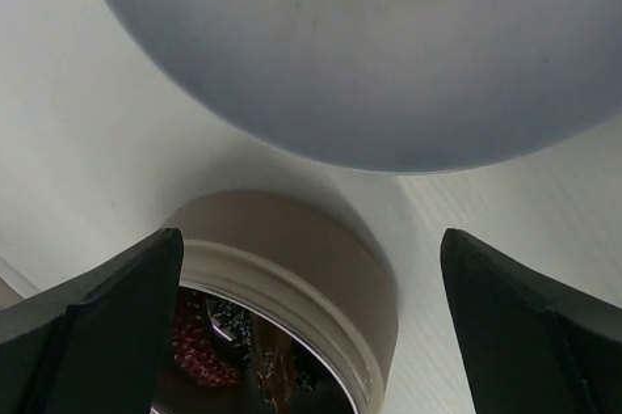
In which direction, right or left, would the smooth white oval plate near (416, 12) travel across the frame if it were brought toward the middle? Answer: Left.
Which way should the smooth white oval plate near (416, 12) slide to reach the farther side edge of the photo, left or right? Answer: Left.
